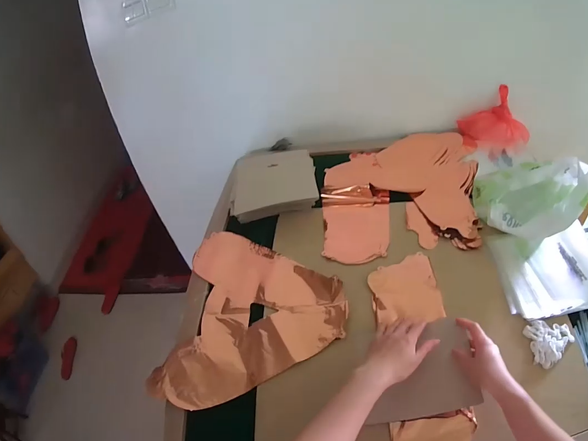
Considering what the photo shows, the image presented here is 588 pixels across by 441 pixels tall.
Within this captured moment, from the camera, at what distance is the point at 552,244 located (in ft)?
1.931

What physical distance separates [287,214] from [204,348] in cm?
37.8

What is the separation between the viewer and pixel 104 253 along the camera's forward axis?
2.162m

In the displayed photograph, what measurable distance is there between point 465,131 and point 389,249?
49.8 cm

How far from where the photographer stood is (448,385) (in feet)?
1.448

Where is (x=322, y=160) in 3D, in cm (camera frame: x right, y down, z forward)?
(8.0, -17.6, 98.8)

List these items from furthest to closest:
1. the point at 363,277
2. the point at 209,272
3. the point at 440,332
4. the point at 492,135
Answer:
1. the point at 492,135
2. the point at 209,272
3. the point at 363,277
4. the point at 440,332

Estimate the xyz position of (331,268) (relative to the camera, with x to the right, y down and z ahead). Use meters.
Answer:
(0.075, 0.098, 0.682)

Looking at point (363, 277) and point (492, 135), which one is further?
point (492, 135)

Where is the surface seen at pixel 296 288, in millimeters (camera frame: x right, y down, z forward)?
(3, 134, 664)

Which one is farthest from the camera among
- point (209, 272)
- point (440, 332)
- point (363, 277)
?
point (209, 272)

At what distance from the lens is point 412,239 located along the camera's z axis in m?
0.697

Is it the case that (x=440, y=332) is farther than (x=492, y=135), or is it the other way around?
(x=492, y=135)

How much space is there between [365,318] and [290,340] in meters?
0.141

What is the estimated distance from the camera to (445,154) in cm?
88.6

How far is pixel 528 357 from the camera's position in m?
0.453

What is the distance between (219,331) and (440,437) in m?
0.443

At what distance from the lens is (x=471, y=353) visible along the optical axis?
44.8cm

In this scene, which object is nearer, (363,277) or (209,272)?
(363,277)

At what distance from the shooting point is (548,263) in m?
0.559

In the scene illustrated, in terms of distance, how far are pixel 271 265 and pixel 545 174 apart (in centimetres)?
62.2

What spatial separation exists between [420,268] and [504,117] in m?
0.606

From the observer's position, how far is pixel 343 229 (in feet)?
2.507
